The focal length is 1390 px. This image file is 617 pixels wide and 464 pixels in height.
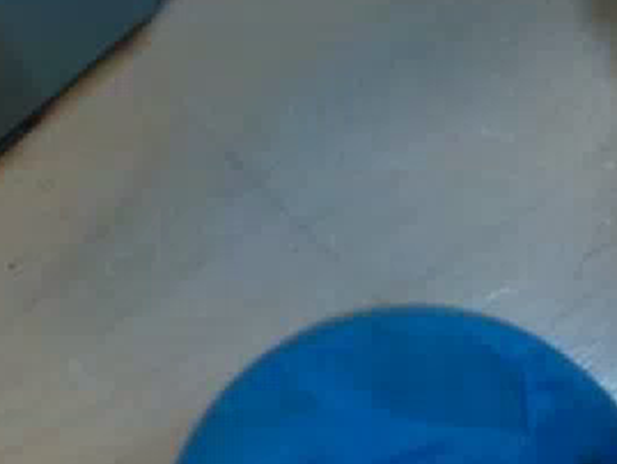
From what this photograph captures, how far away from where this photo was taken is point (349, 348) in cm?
12.9

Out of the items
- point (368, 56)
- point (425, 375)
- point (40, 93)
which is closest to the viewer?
point (425, 375)

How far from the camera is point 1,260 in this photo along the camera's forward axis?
0.281 m

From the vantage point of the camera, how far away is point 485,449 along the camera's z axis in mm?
116

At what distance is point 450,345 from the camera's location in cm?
12.9

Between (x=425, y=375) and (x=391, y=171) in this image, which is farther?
(x=391, y=171)

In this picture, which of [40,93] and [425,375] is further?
[40,93]

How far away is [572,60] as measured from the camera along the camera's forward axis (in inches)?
11.29

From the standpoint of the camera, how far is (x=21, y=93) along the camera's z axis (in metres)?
0.263

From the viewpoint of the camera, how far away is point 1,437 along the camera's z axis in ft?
0.896

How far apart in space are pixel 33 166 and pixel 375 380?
0.571 ft

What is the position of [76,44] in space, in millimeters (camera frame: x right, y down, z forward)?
(-43, -35, 265)

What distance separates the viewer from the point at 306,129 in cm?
28.5

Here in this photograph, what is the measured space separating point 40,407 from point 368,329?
0.156 metres

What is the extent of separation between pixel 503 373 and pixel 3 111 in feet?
0.521

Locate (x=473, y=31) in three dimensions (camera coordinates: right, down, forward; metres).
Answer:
(0.034, -0.042, 0.289)

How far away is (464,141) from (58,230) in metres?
0.084

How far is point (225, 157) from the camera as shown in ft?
0.934

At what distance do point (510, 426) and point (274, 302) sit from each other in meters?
0.158

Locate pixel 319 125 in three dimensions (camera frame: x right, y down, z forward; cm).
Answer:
(0.2, -2.2, 28.6)

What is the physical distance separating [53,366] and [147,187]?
1.59 inches

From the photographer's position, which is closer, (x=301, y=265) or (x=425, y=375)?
(x=425, y=375)

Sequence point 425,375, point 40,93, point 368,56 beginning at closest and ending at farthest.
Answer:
point 425,375
point 40,93
point 368,56
